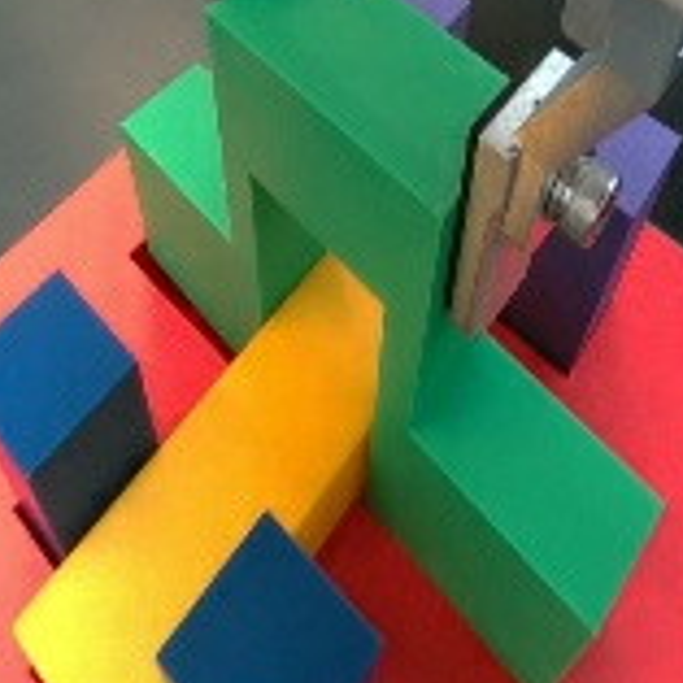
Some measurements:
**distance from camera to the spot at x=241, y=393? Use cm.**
Approximately 17.9 cm.

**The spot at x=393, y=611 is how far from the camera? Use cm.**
Approximately 18.6 cm.

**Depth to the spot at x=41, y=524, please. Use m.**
Approximately 0.174 m.

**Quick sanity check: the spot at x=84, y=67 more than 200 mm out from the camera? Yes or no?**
Yes.

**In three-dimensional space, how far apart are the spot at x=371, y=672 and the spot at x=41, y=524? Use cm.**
Approximately 9.5 cm.

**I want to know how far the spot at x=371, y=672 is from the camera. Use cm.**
Approximately 13.1 cm.

